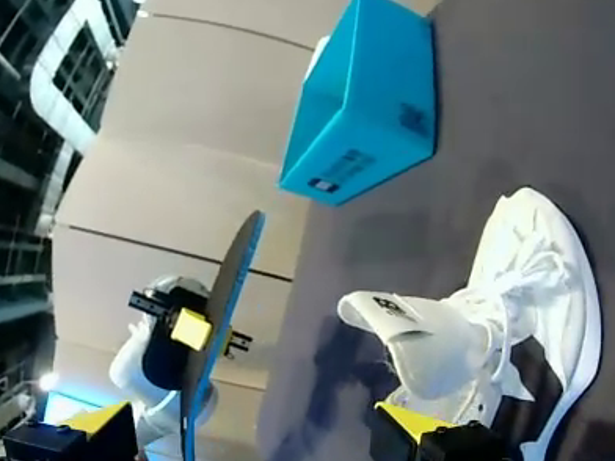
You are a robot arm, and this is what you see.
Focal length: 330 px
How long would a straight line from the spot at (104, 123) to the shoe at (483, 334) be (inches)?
Around 81.6 inches.

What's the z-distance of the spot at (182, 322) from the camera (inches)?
Looks like 9.6 inches.

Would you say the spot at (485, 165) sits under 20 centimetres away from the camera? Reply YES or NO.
NO.

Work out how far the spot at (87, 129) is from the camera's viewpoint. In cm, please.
522.8 centimetres from the camera.

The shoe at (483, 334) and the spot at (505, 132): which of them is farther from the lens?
Farther: the spot at (505, 132)

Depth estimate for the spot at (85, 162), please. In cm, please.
It's roughly 152.0 centimetres from the lens.

